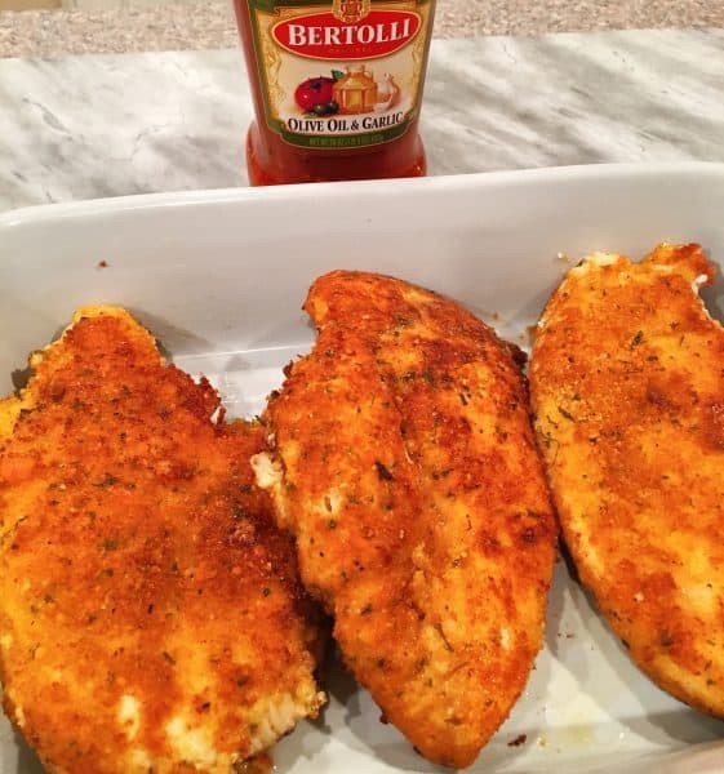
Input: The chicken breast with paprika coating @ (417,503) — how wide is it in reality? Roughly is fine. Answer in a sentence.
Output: A grasp on the chicken breast with paprika coating @ (417,503) requires a jaw opening of about 0.08 m.
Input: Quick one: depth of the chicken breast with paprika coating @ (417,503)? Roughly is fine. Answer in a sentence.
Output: The chicken breast with paprika coating @ (417,503) has a depth from the camera of 0.37 m.
